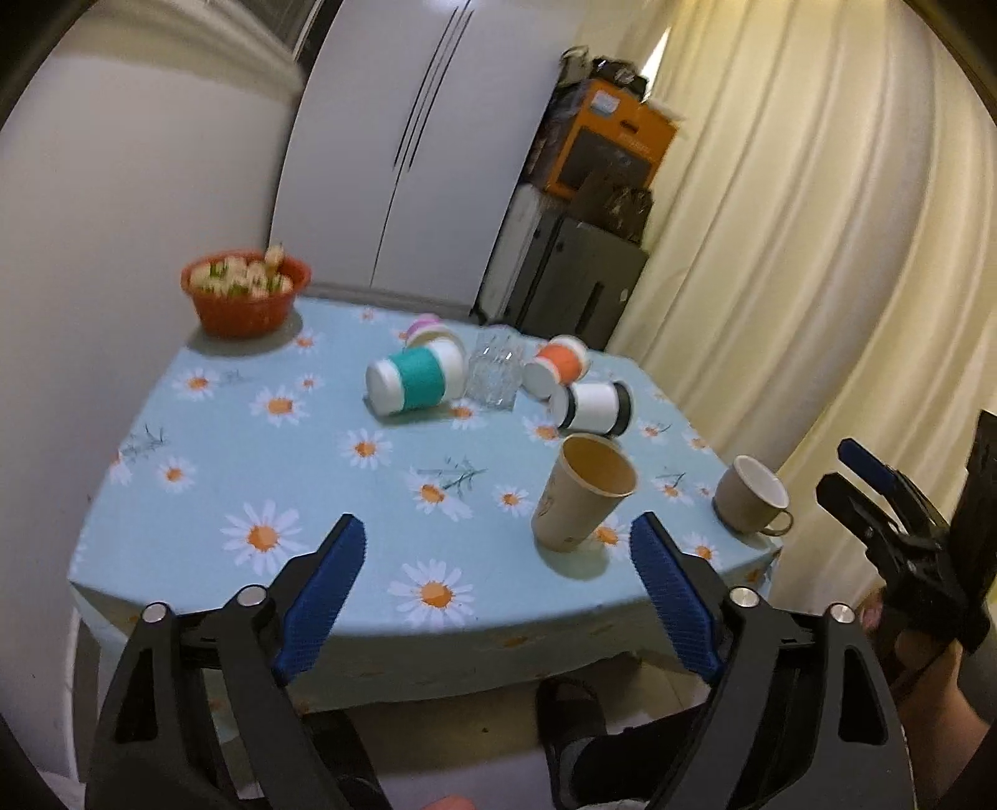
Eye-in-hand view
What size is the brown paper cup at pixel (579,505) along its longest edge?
Approximately 10.3 centimetres.

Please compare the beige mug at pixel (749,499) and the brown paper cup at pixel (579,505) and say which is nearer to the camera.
The brown paper cup.

